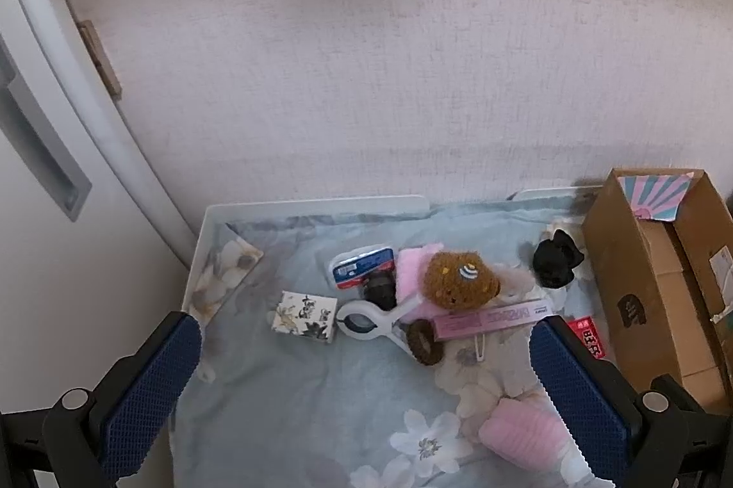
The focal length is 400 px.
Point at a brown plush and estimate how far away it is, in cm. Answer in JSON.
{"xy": [460, 281], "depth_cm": 36.5}
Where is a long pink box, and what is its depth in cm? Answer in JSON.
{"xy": [492, 318], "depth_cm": 39.7}
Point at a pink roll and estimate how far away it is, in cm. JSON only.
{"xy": [519, 435], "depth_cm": 32.9}
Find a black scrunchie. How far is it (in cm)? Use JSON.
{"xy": [555, 257], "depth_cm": 41.2}
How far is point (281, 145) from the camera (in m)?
0.394
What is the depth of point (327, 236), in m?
0.492
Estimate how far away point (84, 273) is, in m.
0.332
